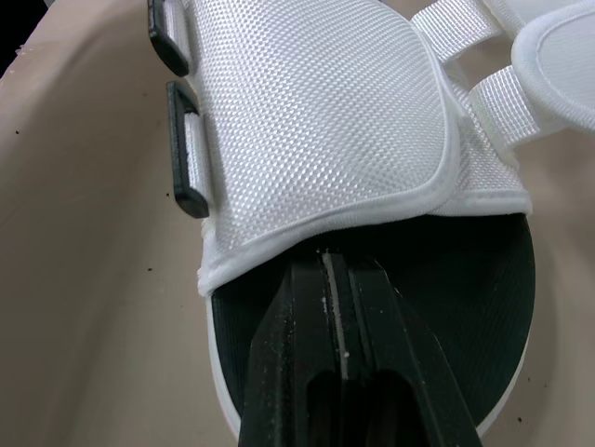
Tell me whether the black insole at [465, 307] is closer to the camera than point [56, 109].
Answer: yep
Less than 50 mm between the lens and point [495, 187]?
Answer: nope
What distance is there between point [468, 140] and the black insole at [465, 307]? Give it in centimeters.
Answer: 5
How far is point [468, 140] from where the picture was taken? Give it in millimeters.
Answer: 104
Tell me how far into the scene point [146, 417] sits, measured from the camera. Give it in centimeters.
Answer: 11
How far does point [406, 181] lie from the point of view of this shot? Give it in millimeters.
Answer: 84
